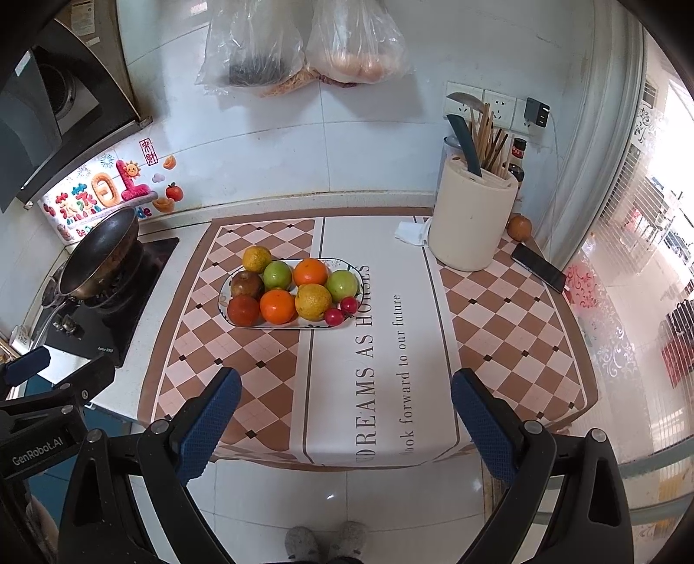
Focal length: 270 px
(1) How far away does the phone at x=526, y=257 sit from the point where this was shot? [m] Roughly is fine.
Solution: It's roughly 0.53 m from the lens.
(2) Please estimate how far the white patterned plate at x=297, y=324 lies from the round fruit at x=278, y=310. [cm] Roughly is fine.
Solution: Approximately 4 cm.
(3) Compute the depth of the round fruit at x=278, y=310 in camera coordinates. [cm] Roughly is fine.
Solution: Estimated at 43 cm.
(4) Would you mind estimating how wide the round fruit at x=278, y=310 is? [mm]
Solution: 57 mm or so.
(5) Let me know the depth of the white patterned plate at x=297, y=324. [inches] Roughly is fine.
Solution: Around 18 in.
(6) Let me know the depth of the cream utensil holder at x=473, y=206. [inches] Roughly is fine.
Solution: It's 16 in away.
